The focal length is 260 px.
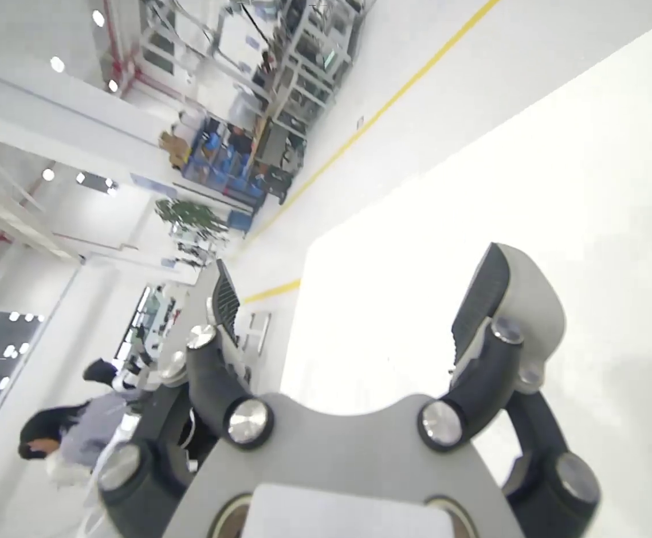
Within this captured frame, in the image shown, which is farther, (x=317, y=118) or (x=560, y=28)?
(x=317, y=118)

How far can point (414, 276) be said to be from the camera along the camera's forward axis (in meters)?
0.479

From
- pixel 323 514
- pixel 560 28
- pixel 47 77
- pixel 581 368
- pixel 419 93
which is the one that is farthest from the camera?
pixel 47 77

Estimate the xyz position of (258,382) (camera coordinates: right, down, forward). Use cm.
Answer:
(-70.2, 118.4, 294.5)

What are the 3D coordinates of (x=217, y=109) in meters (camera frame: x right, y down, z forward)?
(-2.019, -3.010, 4.670)

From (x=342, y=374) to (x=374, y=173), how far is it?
1809mm

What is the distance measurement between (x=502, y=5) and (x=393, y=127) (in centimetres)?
92.9

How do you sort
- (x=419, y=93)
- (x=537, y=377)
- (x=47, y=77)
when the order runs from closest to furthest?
(x=537, y=377)
(x=419, y=93)
(x=47, y=77)

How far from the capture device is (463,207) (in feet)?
1.355

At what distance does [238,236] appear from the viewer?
5829 mm

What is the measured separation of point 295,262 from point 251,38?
12.159 ft

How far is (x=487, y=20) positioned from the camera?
1336 millimetres

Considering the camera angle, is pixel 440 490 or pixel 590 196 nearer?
pixel 440 490

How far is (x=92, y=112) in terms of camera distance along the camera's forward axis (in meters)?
3.995

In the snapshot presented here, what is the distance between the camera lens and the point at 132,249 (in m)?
6.098

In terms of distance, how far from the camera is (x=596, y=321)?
0.807ft

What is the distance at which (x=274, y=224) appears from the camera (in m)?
4.185

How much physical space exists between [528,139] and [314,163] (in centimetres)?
337.9

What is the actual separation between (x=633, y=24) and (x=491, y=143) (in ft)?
3.805

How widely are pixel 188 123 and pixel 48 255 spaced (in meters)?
3.982

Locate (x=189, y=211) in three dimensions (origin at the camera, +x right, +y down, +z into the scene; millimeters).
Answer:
(-2555, -1114, 4976)

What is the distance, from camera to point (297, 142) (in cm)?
410.3

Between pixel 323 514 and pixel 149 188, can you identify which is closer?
pixel 323 514
